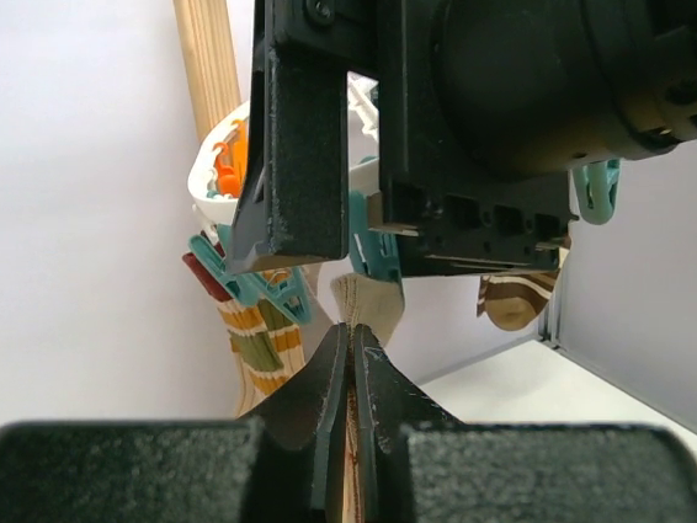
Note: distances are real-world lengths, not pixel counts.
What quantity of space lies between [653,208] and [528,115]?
0.654 metres

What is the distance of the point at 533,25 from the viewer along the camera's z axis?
98 millimetres

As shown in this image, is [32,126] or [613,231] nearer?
[32,126]

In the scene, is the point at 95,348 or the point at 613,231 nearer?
the point at 95,348

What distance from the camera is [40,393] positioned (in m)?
0.545

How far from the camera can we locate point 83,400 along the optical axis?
569 millimetres

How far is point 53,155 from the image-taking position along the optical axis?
48.7 cm

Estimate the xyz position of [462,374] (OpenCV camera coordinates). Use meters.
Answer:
(0.174, 0.174, 0.731)

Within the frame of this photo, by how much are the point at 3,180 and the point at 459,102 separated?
1.684 ft

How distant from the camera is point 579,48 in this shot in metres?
0.092

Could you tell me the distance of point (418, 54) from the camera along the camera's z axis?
0.116 meters

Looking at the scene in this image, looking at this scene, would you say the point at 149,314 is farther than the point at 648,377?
No

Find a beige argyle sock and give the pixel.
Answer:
(366, 300)

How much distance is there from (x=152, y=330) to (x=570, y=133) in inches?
22.29

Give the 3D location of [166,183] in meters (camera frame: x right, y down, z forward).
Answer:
(-0.201, -0.085, 0.540)

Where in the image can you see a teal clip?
[376, 249]

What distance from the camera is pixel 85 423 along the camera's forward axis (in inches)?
1.36

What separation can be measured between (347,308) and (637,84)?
0.311 feet

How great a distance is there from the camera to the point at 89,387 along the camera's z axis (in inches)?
22.31
